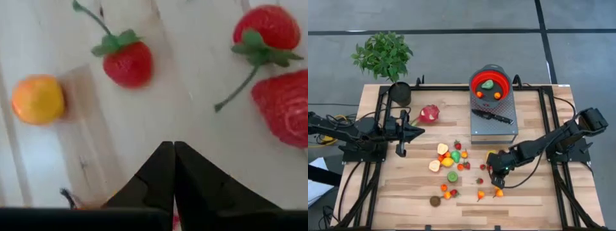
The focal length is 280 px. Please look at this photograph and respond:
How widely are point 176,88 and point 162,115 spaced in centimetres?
1.7

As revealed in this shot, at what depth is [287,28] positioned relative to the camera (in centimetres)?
11.3

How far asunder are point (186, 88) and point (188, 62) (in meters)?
0.01

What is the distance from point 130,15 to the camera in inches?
6.08

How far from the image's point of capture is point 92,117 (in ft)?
0.55

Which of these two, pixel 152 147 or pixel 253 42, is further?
pixel 152 147

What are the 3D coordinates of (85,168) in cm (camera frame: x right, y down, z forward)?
(-4.2, 3.2, 17.0)

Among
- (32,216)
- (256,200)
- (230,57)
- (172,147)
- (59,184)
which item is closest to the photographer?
(32,216)

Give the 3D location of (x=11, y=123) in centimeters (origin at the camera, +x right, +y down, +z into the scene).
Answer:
(-10.0, 0.6, 19.2)

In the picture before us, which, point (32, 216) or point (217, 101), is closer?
point (32, 216)

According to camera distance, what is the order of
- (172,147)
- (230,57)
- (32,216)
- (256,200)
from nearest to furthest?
1. (32,216)
2. (256,200)
3. (172,147)
4. (230,57)

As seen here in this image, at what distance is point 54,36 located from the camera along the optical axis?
17.5 cm

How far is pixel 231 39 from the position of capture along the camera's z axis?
0.442 ft

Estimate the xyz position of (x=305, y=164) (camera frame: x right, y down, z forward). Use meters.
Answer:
(0.068, 0.022, 0.125)

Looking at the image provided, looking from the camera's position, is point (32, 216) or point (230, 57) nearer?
point (32, 216)

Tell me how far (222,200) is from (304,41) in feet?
0.31

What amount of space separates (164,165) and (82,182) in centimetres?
10.4

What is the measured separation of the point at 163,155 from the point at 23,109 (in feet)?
0.33

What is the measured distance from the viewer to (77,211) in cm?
3.6

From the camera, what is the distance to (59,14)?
0.567 ft

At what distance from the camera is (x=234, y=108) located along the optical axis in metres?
0.14

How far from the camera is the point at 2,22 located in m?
0.19

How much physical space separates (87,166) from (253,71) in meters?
0.11
